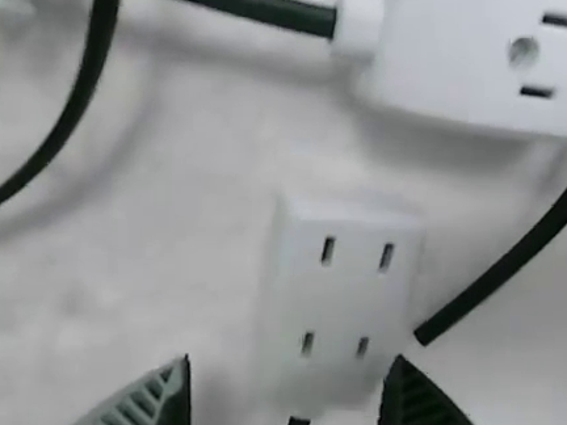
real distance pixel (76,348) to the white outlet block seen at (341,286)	6.9 cm
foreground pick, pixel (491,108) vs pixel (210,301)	pixel (491,108)
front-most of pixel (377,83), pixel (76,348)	pixel (377,83)
